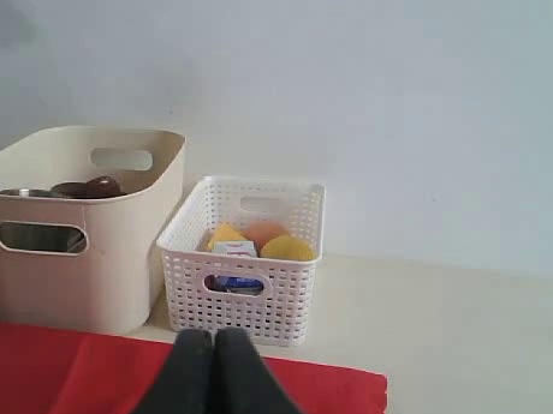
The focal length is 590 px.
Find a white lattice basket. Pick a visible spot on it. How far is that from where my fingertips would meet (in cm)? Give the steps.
Where the fingertips would meet: pixel (216, 373), depth ≈ 12.0 cm
White lattice basket: pixel (274, 315), depth ≈ 52.6 cm
Ahead = object depth − fingertip depth = 52.6 − 12.0 = 40.6 cm
Right of the fingertips ≈ 5.7 cm
Down from the fingertips ≈ 6.2 cm
Total distance = √(ahead² + right² + down²) = √(40.6² + 5.7² + 6.2²) = 41.5 cm
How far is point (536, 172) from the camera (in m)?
0.62
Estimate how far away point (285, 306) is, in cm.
52.1
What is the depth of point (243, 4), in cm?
61.6
